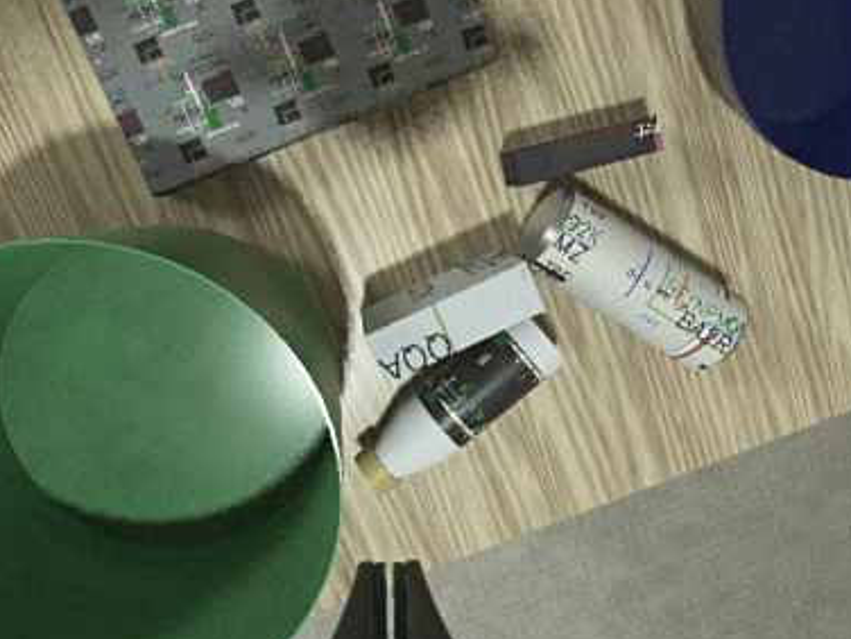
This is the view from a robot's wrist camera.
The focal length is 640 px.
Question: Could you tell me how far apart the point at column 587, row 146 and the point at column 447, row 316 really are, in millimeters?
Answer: 127

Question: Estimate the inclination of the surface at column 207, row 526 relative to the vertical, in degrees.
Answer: 90

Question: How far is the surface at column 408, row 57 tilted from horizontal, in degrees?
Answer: 0

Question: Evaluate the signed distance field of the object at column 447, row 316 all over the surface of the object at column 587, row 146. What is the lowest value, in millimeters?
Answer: 38

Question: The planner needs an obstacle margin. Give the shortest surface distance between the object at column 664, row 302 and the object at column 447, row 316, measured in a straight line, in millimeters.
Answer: 6

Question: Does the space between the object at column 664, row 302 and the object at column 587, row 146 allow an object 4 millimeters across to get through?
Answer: yes

